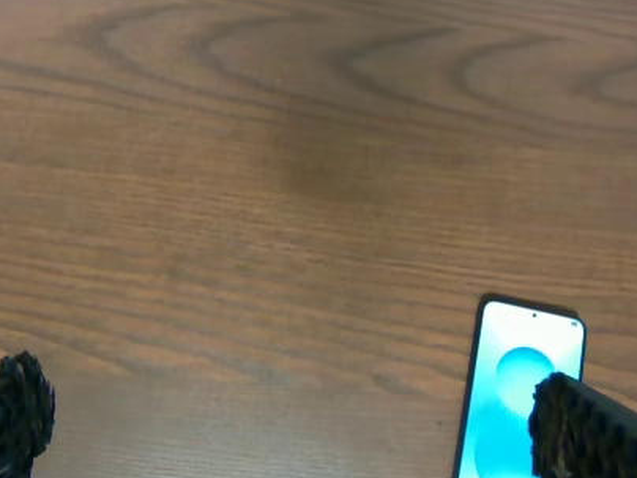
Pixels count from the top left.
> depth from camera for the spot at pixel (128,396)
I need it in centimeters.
Looks like 34.4 cm.
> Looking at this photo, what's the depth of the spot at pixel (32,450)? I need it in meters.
0.094 m from the camera.
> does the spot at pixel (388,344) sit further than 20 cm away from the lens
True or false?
True.
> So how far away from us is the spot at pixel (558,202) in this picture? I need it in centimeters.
Roughly 39.5 cm.
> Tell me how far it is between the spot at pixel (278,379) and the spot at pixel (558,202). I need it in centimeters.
Straight line: 24.7 cm.
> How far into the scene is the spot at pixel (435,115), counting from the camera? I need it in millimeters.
I'd estimate 401 mm.
